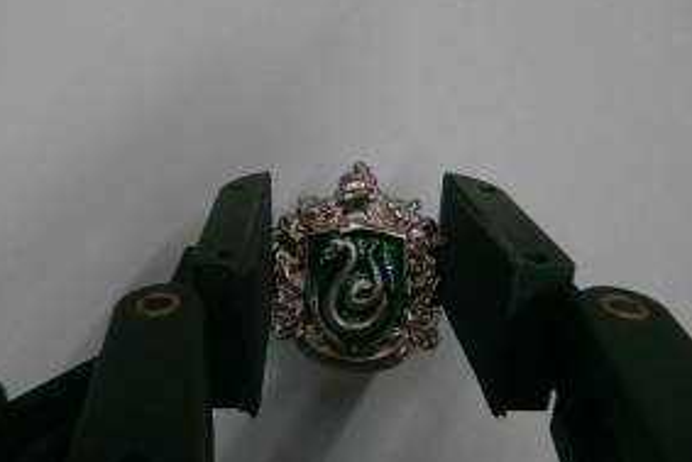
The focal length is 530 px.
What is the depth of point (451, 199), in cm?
9.5
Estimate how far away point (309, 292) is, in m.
0.088
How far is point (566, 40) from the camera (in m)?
0.159
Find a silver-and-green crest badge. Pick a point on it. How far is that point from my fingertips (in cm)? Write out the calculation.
Where the fingertips would meet: pixel (355, 218), depth ≈ 11.4 cm
Silver-and-green crest badge: pixel (358, 240), depth ≈ 8.8 cm
Ahead = object depth − fingertip depth = 8.8 − 11.4 = -2.6 cm
Right of the fingertips ≈ -0.2 cm
Down from the fingertips ≈ 0.2 cm
Distance = √(ahead² + right² + down²) = √((-2.6)² + (-0.2)² + 0.2²) = 2.6 cm
